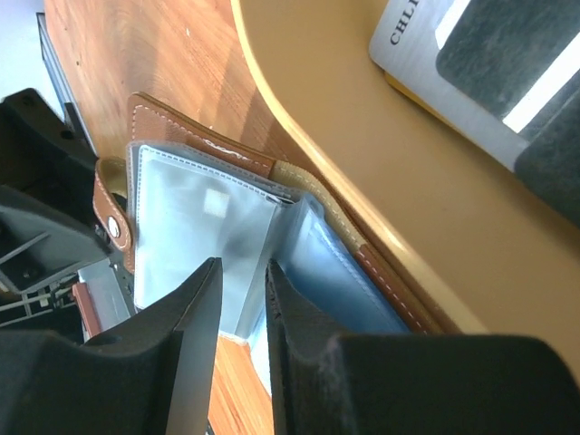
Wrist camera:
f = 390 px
Input: Depth ordering question: the spot at pixel (72, 343) in front of the spot at pixel (544, 80) relative to the camera?
(A) No
(B) Yes
Output: (B)
Input: Calculate the distance from the spot at pixel (72, 343) to the spot at pixel (242, 159).
(A) 9.9 centimetres
(B) 4.8 centimetres
Output: (A)
Input: Between the spot at pixel (475, 85) and the spot at pixel (50, 276), which is further from where the shot was taken?
(A) the spot at pixel (475, 85)
(B) the spot at pixel (50, 276)
Output: (B)
Input: whats closer to the camera the spot at pixel (242, 159) or the spot at pixel (127, 240)
(A) the spot at pixel (242, 159)
(B) the spot at pixel (127, 240)
Output: (A)
